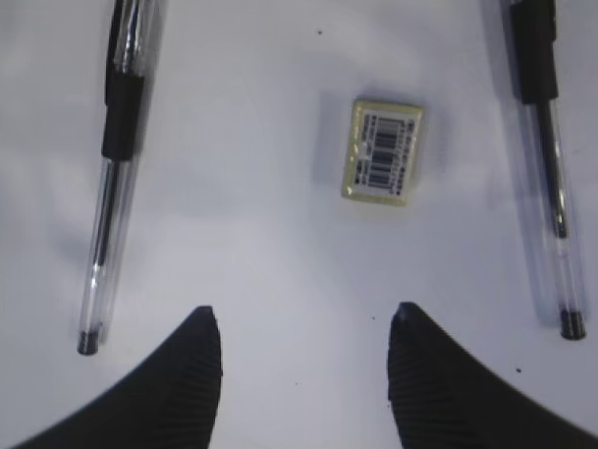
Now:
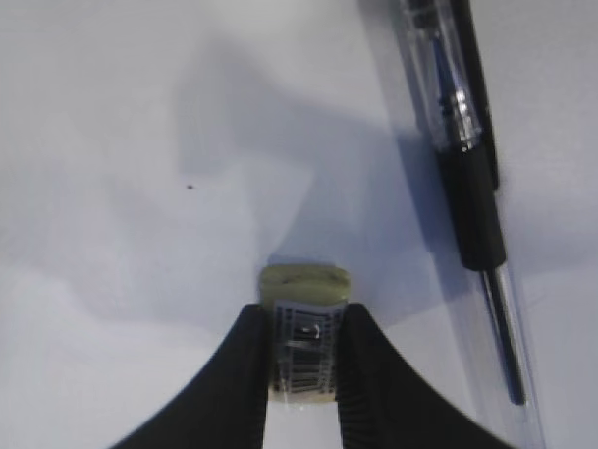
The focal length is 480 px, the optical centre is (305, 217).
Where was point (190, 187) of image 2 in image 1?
[320, 32]
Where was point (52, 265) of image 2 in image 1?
[208, 95]
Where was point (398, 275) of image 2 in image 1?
[467, 113]
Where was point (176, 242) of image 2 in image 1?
[300, 78]
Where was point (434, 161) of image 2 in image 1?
[502, 14]
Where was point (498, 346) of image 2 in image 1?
[545, 178]
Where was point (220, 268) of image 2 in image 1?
[330, 102]
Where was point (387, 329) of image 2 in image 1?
[455, 162]
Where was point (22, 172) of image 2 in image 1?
[200, 17]
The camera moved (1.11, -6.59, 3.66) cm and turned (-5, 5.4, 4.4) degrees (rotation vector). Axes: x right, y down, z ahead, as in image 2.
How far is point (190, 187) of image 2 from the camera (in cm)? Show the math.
Same point in image 1: (320, 32)
Lens distortion: small
With the camera's turn undone = (320, 32) rotated by (5, -5.4, -4.4) degrees = (258, -17)
Parallax in y = -17 - 187 = -204 px
Pixels from centre = -17 - 217 = -234 px
Depth = (focal length * move down - pixels from centre * move ahead) / parallax = (480 * (-6.59) - (-234) * 3.66) / (-204) = (-3163.2 - (-856.44)) / (-204) = -2306.76 / (-204) = 11.3 cm
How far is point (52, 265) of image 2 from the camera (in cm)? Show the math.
Same point in image 1: (208, 95)
Lens distortion: small
With the camera's turn undone = (208, 95) rotated by (5, -5.4, -4.4) degrees = (145, 56)
Parallax in y = 56 - 265 = -209 px
Pixels from centre = 56 - 217 = -161 px
Depth = (focal length * move down - pixels from centre * move ahead) / parallax = (480 * (-6.59) - (-161) * 3.66) / (-209) = (-3163.2 - (-589.26)) / (-209) = -2573.94 / (-209) = 12.3 cm
